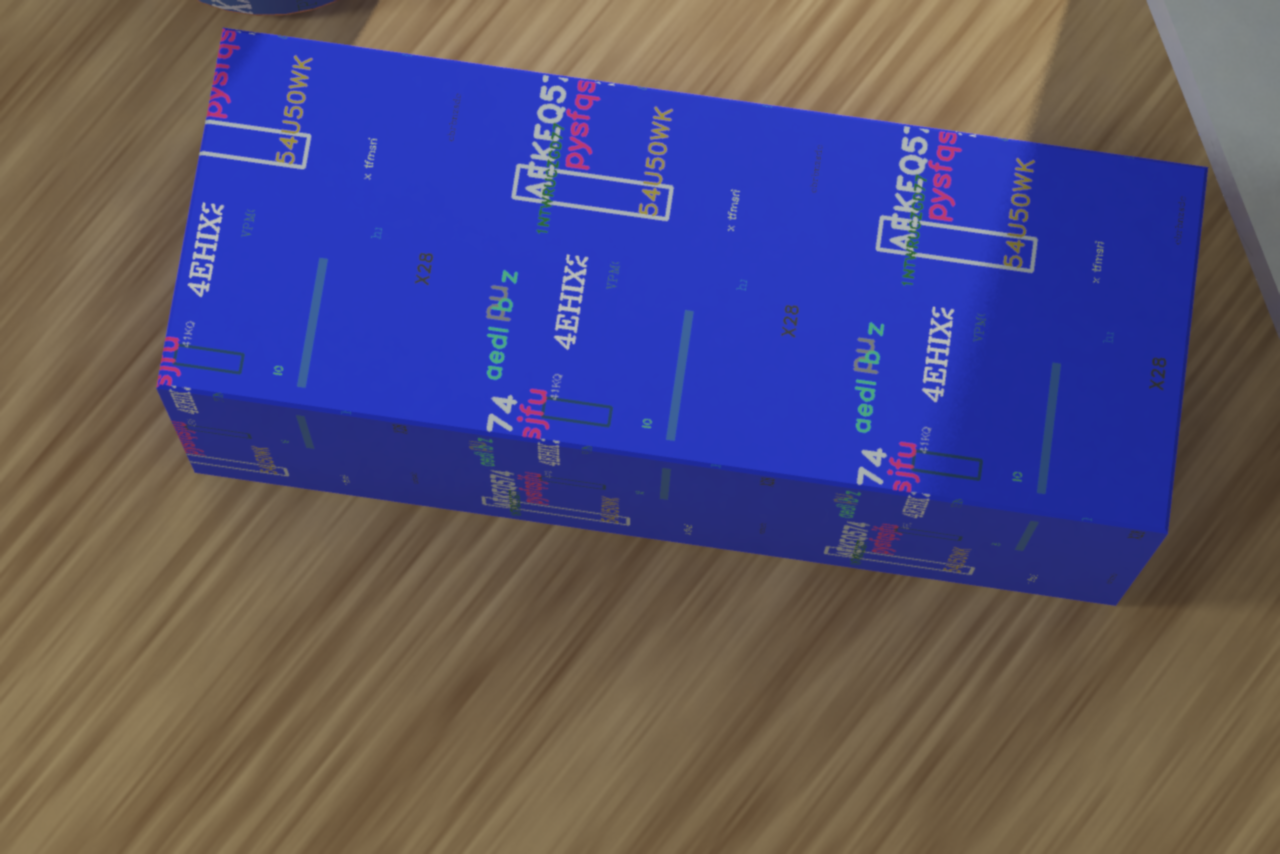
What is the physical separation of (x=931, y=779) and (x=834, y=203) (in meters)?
0.13

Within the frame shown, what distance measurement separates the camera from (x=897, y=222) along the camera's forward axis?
28.09 inches

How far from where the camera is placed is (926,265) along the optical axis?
0.71m

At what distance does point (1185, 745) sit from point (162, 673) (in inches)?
8.66

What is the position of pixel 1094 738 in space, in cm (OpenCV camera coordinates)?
(9.7, 6.7, 76.2)

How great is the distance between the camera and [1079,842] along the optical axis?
756mm

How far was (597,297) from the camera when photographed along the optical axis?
2.325ft

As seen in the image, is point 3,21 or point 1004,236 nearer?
point 1004,236

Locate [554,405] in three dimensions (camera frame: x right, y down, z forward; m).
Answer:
(-0.017, -0.004, 0.703)

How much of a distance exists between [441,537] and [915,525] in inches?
4.33

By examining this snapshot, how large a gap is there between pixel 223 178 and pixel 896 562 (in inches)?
6.51

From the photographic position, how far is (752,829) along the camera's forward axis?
0.76 m

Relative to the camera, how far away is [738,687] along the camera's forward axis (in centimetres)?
76.3

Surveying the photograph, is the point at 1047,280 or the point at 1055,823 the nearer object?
the point at 1047,280

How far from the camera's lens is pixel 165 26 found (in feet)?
2.62

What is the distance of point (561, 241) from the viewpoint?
0.71 metres

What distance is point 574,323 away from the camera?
2.320 ft

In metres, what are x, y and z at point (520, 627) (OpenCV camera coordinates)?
(-0.026, 0.043, 0.766)

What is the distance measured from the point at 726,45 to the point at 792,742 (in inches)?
6.26

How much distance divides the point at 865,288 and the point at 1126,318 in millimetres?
52
